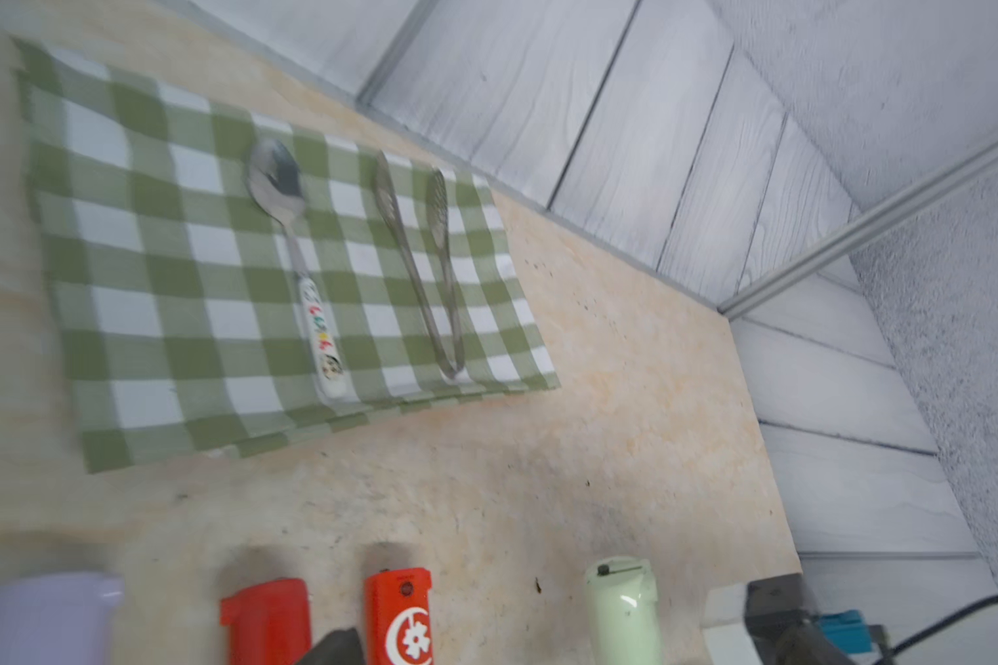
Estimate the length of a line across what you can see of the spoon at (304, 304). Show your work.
Real span ≈ 17.7 cm
Opposite edges: (263, 140), (328, 399)
Span in the image = √((328 - 263)² + (399 - 140)²) = 267 px
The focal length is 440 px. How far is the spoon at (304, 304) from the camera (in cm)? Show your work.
Depth = focal length · real span / span in the image = 440 · 17.7 / 267 = 29.2 cm
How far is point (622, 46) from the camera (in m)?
0.421
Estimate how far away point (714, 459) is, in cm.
61.8
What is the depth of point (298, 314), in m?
0.293
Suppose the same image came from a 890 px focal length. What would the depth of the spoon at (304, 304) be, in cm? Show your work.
Depth = focal length · real span / span in the image = 890 · 17.7 / 267 = 59.0 cm
